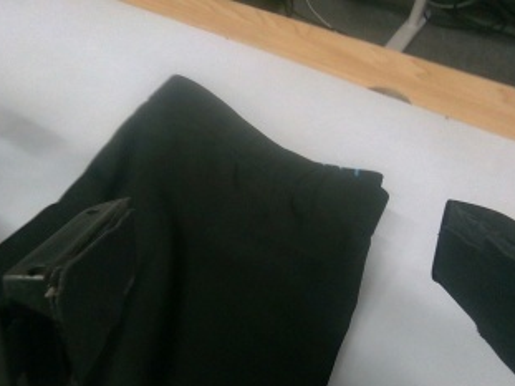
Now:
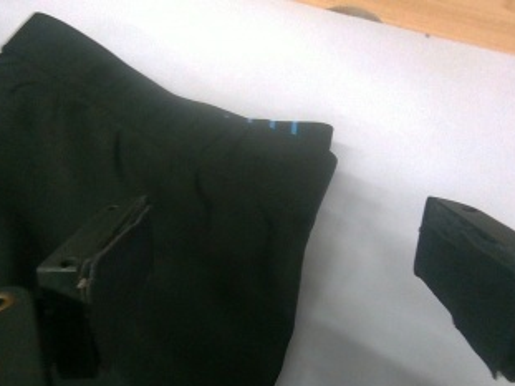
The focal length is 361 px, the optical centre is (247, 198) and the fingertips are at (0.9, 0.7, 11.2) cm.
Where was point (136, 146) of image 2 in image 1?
[249, 174]
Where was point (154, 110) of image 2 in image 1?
[261, 151]
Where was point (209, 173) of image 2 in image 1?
[299, 197]
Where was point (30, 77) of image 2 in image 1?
[173, 119]
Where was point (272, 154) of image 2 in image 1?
[341, 188]
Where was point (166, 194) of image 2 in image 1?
[270, 212]
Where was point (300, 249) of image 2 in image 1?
[362, 259]
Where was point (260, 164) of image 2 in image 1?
[336, 196]
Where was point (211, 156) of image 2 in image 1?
[300, 186]
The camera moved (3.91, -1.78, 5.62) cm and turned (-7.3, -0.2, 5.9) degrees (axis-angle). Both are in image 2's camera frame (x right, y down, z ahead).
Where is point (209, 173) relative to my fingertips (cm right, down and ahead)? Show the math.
In image 1: (299, 197)
Lens distortion: small
With the camera's turn undone = (299, 197) rotated by (7.3, 0.2, -5.9) degrees = (298, 145)
Disparity in x = 298 − 209 = 89 px
Pixels from centre = 298 − 247 = 51 px
Depth = (focal length × move right − pixels from centre × move ahead) / disparity = (361 × 3.91 − 51 × 5.62) / 89 = (1411.51 − 286.62) / 89 = 1124.89 / 89 = 12.6 cm
Right of the camera = (x − centre x) × depth / focal length = (209 − 247) × 12.6 / 361 = -1.3 cm
Down from the camera = (y − centre y) × depth / focal length = (173 − 198) × 12.6 / 361 = -0.9 cm
From the fingertips = (right, down, depth) − fingertips = (-1.3, -0.9, 12.6) − (0.9, 0.7, 11.2) = (-2.2, -1.6, 1.4) cm
Between the fingers? no
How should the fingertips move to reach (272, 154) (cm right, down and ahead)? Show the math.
In image 1: (341, 188)
Lens distortion: small
With the camera's turn undone = (341, 188) rotated by (7.3, 0.2, -5.9) degrees = (340, 132)
Disparity in x = 340 − 272 = 68 px
Pixels from centre = 340 − 247 = 93 px
Depth = (focal length × move right − pixels from centre × move ahead) / disparity = (361 × 3.91 − 93 × 5.62) / 68 = (1411.51 − 522.66) / 68 = 888.85 / 68 = 13.1 cm
Right of the camera = (x − centre x) × depth / focal length = (272 − 247) × 13.1 / 361 = 0.9 cm
Down from the camera = (y − centre y) × depth / focal length = (154 − 198) × 13.1 / 361 = -1.6 cm
From the fingertips = (right, down, depth) − fingertips = (0.9, -1.6, 13.1) − (0.9, 0.7, 11.2) = (0.0, -2.3, 1.9) cm
Between the fingers? no
